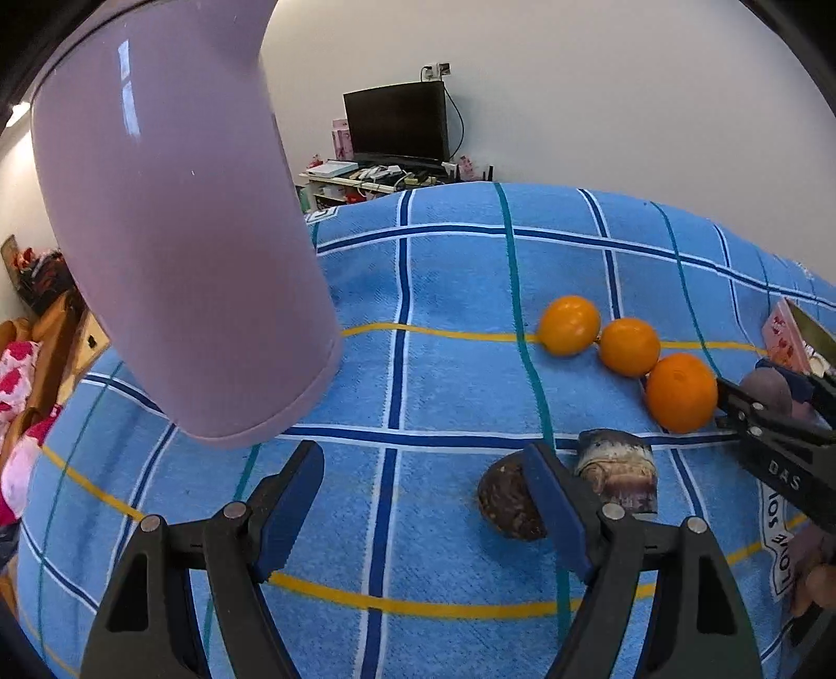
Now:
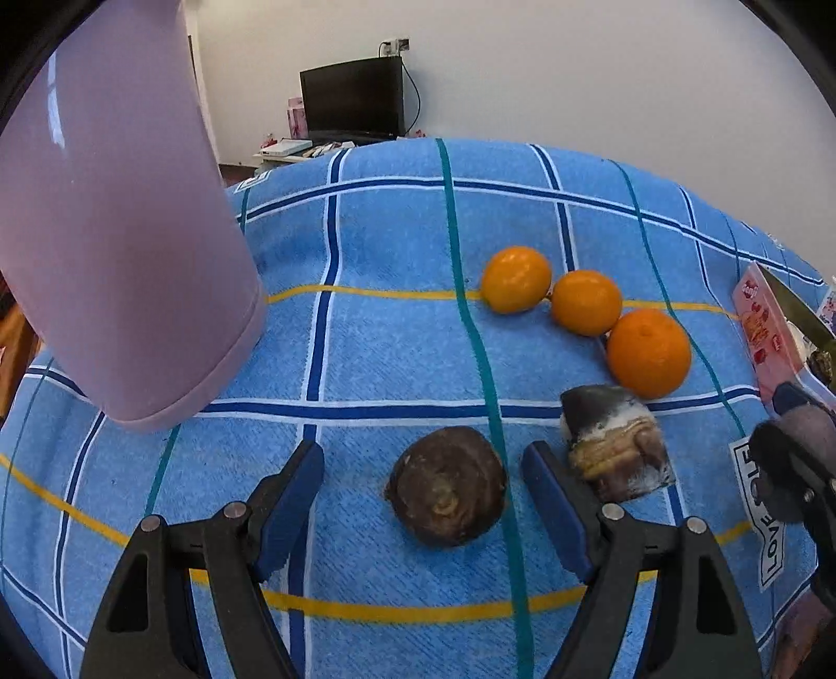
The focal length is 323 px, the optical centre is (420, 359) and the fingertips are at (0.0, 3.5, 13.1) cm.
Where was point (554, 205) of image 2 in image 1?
[603, 253]
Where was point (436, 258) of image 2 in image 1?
[499, 302]
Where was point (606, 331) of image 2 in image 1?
[646, 373]
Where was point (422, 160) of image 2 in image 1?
[485, 207]
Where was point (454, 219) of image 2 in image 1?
[515, 266]
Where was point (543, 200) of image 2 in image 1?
[592, 248]
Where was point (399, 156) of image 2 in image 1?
[463, 203]
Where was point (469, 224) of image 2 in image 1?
[528, 272]
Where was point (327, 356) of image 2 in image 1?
[406, 390]
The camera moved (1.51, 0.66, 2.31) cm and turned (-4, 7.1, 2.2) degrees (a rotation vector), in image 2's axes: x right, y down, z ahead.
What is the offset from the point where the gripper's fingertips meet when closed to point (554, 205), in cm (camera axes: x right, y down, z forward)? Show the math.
In image 1: (603, 253)
Lens distortion: too large to triangulate
Depth by eye ≈ 19.0 cm
Right of the camera ≈ 9.2 cm
Down from the camera ≈ -10.6 cm
From the fingertips = (right, down, depth) − fingertips = (9.2, -10.6, 19.0) − (0.0, 3.5, 13.1) = (9.2, -14.1, 5.9) cm
Would closing now pinch that exact spot? no
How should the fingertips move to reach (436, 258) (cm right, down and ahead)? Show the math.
In image 1: (499, 302)
Lens distortion: too large to triangulate
Depth by eye ≈ 18.5 cm
Right of the camera ≈ 0.9 cm
Down from the camera ≈ -6.0 cm
From the fingertips = (right, down, depth) − fingertips = (0.9, -6.0, 18.5) − (0.0, 3.5, 13.1) = (0.9, -9.5, 5.4) cm
Would closing now pinch that exact spot? no
